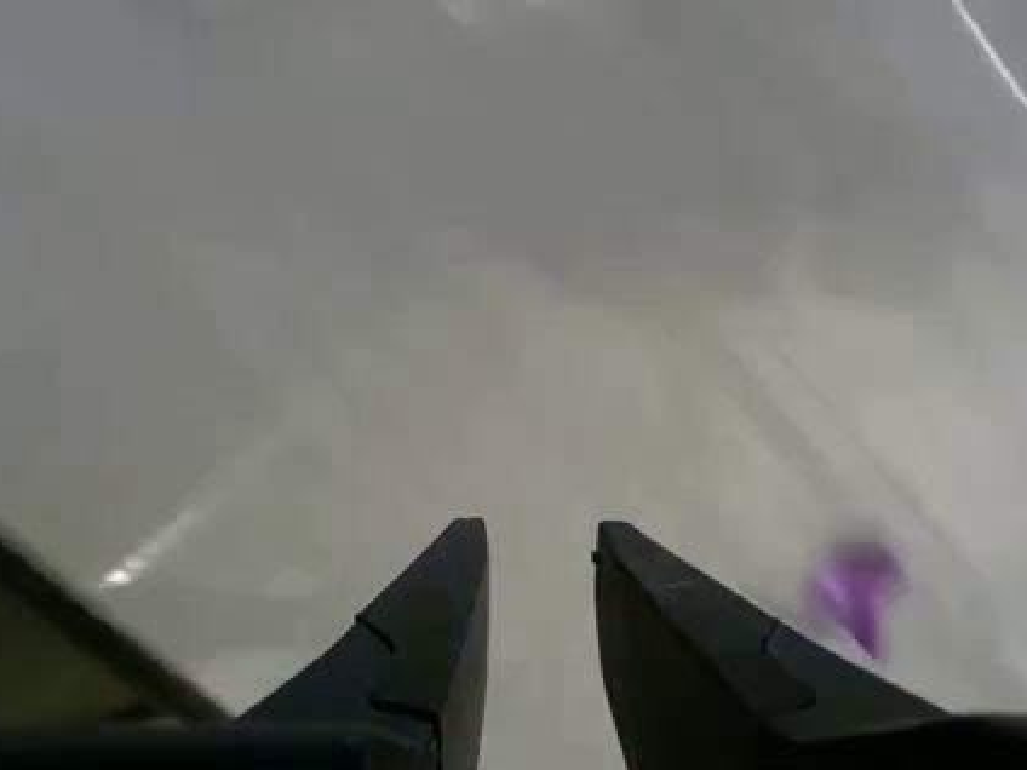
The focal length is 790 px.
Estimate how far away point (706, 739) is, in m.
0.069
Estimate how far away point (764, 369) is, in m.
0.154
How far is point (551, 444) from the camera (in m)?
0.172
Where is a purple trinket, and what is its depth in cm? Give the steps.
Location: (851, 589)
Opposite edges: (836, 629), (893, 559)
Apparent span = sqrt((893 - 836)^2 + (629 - 559)^2) = 90 px
Physical span ≈ 2.1 cm
Depth = focal length * physical span / apparent span = 790 * 2.1 / 90 = 18.4 cm
